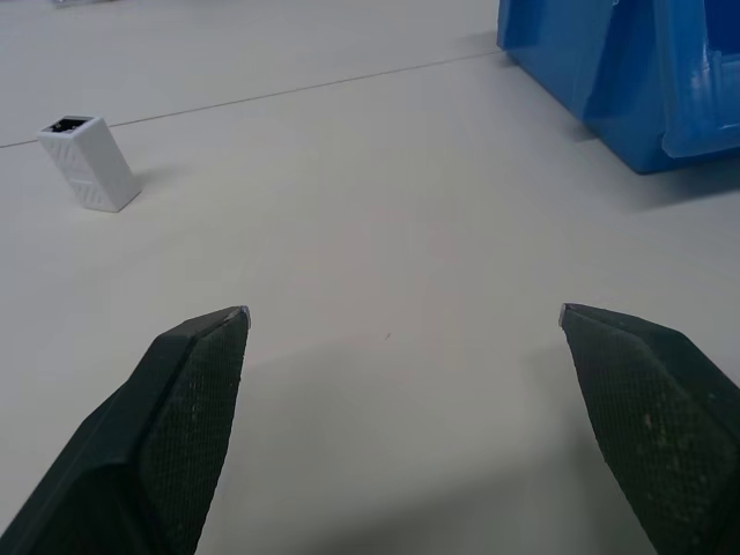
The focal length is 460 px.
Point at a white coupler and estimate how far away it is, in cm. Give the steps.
Pixel: (87, 164)
Edge pixels: (66, 179), (117, 145)
Span in the image = √((117 - 66)² + (179 - 145)²) = 61 px
Physical span ≈ 2.5 cm
Distance from the camera = focal length · physical span / span in the image = 460 · 2.5 / 61 = 18.9 cm
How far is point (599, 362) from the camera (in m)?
0.09
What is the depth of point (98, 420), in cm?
6.1
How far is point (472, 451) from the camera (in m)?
0.11
